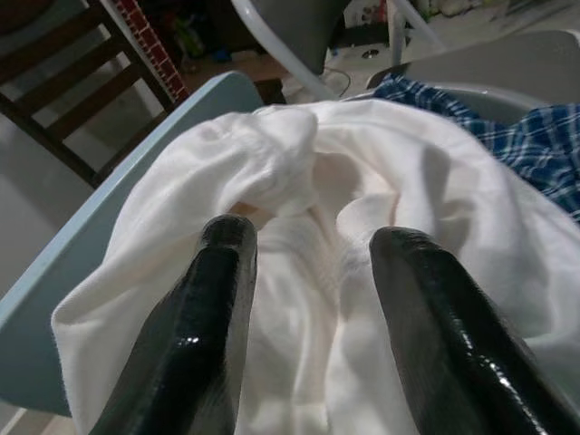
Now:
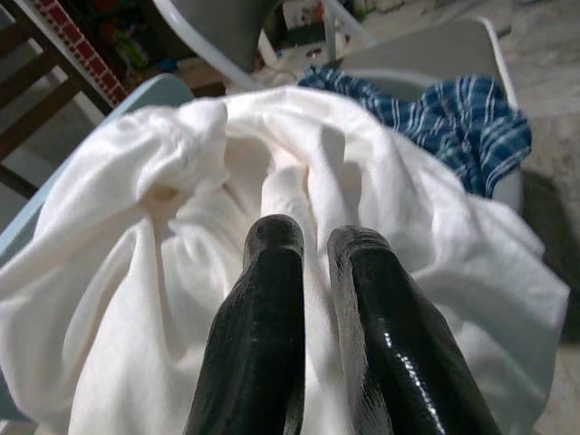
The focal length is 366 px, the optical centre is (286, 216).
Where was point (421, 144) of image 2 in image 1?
[526, 177]
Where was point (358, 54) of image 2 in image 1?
[426, 61]
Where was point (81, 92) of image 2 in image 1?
[141, 79]
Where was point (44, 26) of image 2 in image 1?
[114, 12]
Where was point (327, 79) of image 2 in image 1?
[407, 90]
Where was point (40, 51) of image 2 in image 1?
[108, 36]
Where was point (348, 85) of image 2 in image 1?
[430, 99]
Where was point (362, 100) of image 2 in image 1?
[448, 117]
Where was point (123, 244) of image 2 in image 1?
hidden
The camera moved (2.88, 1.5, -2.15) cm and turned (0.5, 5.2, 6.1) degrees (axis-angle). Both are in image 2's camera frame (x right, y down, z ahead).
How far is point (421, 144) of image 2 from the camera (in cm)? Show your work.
Match in image 1: (526, 177)
Lens distortion: small
With the camera's turn undone = (526, 177) rotated by (-0.5, -5.2, -6.1) degrees = (476, 160)
Parallax in x = 476 - 421 = 55 px
Pixels from centre = 476 - 286 = 190 px
Depth = (focal length * move right - pixels from centre * move ahead) / parallax = (366 * 2.88 - 190 * (-2.15)) / 55 = (1054.08 - (-408.5)) / 55 = 1462.58 / 55 = 26.6 cm
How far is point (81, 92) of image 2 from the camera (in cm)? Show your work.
Match in image 1: (141, 79)
Lens distortion: small
With the camera's turn undone = (141, 79) rotated by (-0.5, -5.2, -6.1) degrees = (87, 95)
Parallax in x = 87 - 81 = 6 px, too small to triangulate
Depth ~ 110.7 cm
